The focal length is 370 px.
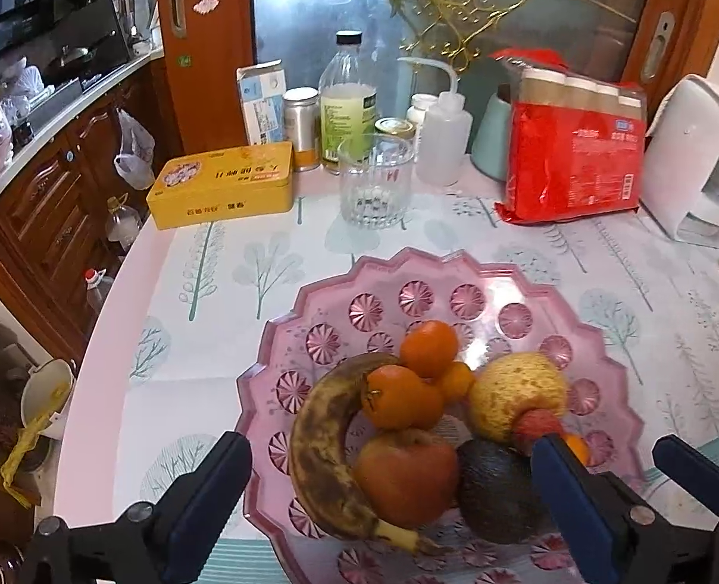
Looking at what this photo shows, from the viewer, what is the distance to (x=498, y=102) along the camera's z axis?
1.425 ft

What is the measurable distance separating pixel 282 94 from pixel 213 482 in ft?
1.704

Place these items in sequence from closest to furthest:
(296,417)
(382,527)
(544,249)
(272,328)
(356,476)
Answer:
1. (382,527)
2. (356,476)
3. (296,417)
4. (272,328)
5. (544,249)

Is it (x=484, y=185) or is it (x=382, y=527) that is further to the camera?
(x=484, y=185)

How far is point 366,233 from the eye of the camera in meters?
0.414

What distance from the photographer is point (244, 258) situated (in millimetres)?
384

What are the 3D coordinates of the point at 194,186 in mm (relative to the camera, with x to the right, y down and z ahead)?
(-198, -131, 400)

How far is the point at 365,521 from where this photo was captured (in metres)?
0.167

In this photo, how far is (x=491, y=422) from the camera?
21.9cm

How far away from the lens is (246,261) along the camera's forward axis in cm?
38.2

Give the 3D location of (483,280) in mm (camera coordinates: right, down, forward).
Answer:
(102, -11, 291)

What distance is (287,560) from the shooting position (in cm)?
14.9

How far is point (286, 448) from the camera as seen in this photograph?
0.697ft

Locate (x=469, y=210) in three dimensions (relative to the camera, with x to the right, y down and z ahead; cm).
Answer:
(14.0, -10.7, 45.2)

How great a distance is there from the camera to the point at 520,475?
0.604 ft

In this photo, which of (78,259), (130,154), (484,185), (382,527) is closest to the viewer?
(382,527)

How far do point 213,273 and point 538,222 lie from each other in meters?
0.408

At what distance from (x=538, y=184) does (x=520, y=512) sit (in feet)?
1.203

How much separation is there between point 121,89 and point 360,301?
5.628 feet

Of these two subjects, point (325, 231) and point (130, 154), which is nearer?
point (325, 231)

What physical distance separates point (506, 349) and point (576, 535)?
0.753ft

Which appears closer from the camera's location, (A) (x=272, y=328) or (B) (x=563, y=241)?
(A) (x=272, y=328)

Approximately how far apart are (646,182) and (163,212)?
0.767 metres
